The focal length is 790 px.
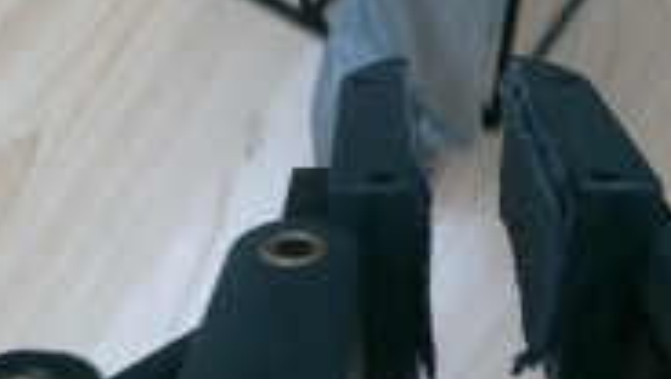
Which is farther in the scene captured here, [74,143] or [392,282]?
[74,143]

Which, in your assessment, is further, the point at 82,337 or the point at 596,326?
the point at 82,337

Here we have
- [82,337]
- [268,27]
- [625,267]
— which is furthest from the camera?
[268,27]

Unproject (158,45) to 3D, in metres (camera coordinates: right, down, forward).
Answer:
(-0.052, -0.043, 0.237)

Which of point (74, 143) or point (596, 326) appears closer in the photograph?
point (596, 326)

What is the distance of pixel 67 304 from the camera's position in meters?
0.213

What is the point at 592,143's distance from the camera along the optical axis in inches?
3.41

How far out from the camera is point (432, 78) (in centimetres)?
17.3

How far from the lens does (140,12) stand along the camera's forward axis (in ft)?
0.800

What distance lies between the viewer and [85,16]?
0.250 m

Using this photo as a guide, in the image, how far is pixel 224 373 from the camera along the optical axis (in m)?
0.063

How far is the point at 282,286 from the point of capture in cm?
7.3

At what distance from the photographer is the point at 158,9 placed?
24.2cm

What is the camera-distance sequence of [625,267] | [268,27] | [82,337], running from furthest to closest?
[268,27], [82,337], [625,267]

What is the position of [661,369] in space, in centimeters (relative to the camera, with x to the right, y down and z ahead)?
(3.3, 1.8, 7.8)

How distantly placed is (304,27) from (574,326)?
15.7 centimetres

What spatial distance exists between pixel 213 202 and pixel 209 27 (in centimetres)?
5.6

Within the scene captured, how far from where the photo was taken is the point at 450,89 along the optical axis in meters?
0.175

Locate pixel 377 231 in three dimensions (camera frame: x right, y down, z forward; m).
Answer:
(0.005, 0.004, 0.084)

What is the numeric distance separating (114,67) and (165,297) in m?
0.075

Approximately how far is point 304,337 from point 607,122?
0.047 meters
